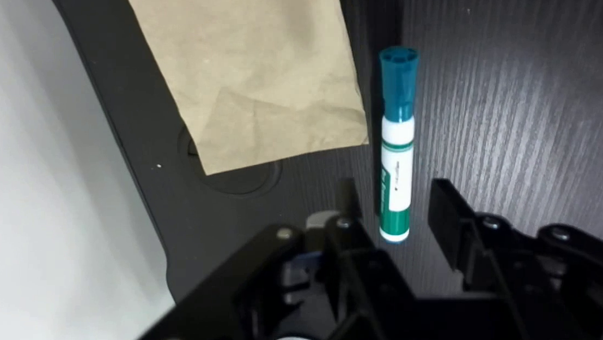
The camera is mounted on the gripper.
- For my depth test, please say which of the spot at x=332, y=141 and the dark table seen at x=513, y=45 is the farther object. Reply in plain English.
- The spot at x=332, y=141 is further.
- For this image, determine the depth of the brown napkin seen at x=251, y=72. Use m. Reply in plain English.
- Somewhere near 0.222m.
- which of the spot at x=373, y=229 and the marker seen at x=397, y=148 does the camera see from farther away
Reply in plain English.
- It would be the spot at x=373, y=229.
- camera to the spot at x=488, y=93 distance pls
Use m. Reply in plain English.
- Somewhere near 0.211m.
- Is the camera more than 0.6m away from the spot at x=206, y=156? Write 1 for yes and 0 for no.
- 0
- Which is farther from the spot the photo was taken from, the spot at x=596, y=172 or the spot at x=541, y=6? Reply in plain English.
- The spot at x=596, y=172 is deeper.
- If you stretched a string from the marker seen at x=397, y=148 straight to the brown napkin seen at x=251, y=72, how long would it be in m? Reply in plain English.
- Roughly 0.092m.
